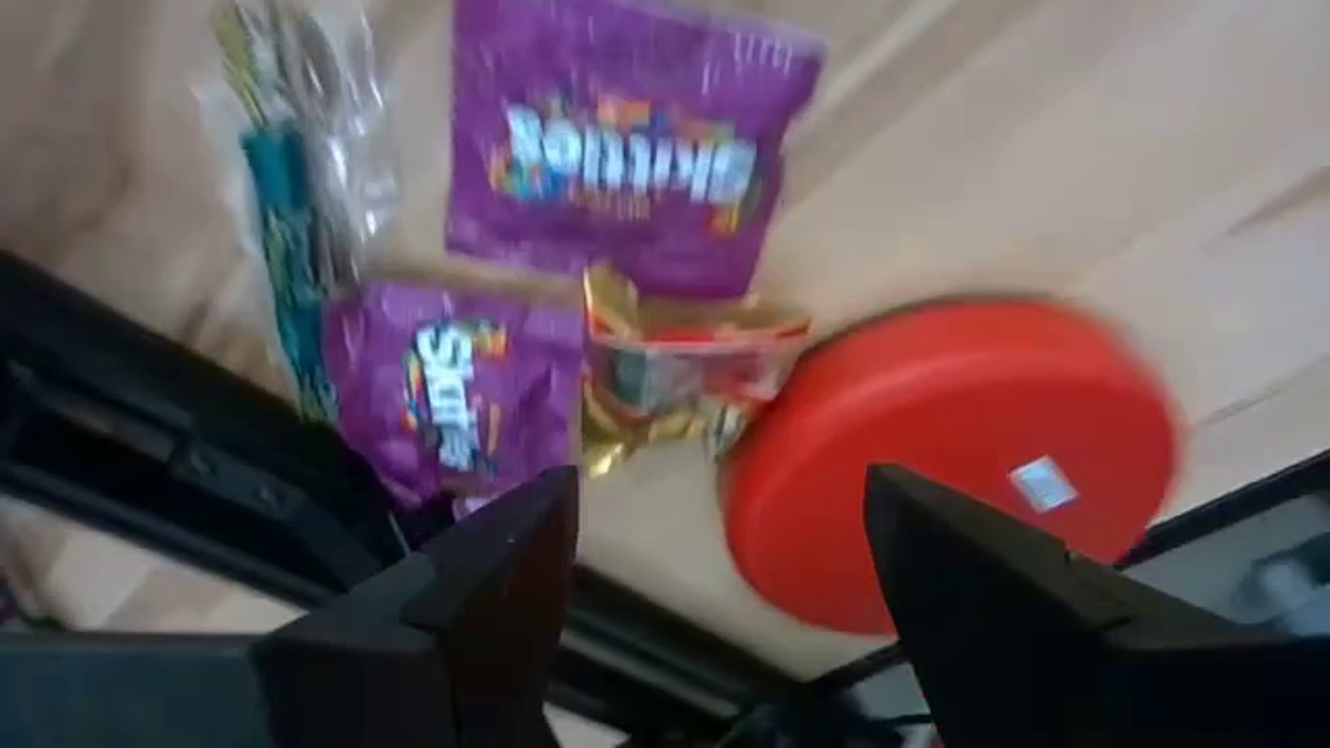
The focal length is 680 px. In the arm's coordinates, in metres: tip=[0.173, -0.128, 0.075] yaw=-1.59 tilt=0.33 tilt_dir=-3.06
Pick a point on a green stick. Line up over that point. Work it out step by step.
Green stick: pixel (281, 208)
Spot straight below the gripper: (698, 253)
Gap right in the image ~ -0.101 m
Gap up in the image ~ 0.014 m
Image right, in the arm's axes = (cos(yaw), sin(yaw)) = (cos(-1.59), sin(-1.59)) = (-0.019, -1.000)
Image up, in the arm's axes = (-sin(yaw), cos(yaw)) = (1.000, -0.019)
Move = gap right * image right + gap up * image up = -0.101 * (-0.019, -1.000) + 0.014 * (1.000, -0.019) = (0.016, 0.101) m
New position = tip + move = (0.173, -0.128) + (0.016, 0.101) = (0.189, -0.027) m
Distance to move = sqrt(0.016**2 + 0.101**2) = 0.102 m
Lined up before the move (within 0.02 m)? 0.102 >= 0.02, so no
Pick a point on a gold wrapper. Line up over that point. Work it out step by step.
Gold wrapper: pixel (676, 375)
Spot straight below the gripper: (698, 253)
Gap right in the image ~ -0.005 m
Gap up in the image ~ -0.026 m
Image right, in the arm's axes = (cos(yaw), sin(yaw)) = (cos(-1.59), sin(-1.59)) = (-0.019, -1.000)
Image up, in the arm's axes = (-sin(yaw), cos(yaw)) = (1.000, -0.019)
Move = gap right * image right + gap up * image up = -0.005 * (-0.019, -1.000) + (-0.026) * (1.000, -0.019) = (-0.026, 0.005) m
New position = tip + move = (0.173, -0.128) + (-0.026, 0.005) = (0.147, -0.123) m
Distance to move = sqrt((-0.026)**2 + 0.005**2) = 0.026 m
Lined up before the move (within 0.02 m)? 0.026 >= 0.02, so no
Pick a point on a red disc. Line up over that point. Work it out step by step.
Red disc: pixel (946, 458)
Spot straight below the gripper: (698, 253)
Gap right in the image ~ 0.072 m
Gap up in the image ~ -0.057 m
Image right, in the arm's axes = (cos(yaw), sin(yaw)) = (cos(-1.59), sin(-1.59)) = (-0.019, -1.000)
Image up, in the arm's axes = (-sin(yaw), cos(yaw)) = (1.000, -0.019)
Move = gap right * image right + gap up * image up = 0.072 * (-0.019, -1.000) + (-0.057) * (1.000, -0.019) = (-0.058, -0.071) m
New position = tip + move = (0.173, -0.128) + (-0.058, -0.071) = (0.115, -0.199) m
Distance to move = sqrt((-0.058)**2 + (-0.071)**2) = 0.092 m
Lined up before the move (within 0.02 m)? 0.092 >= 0.02, so no
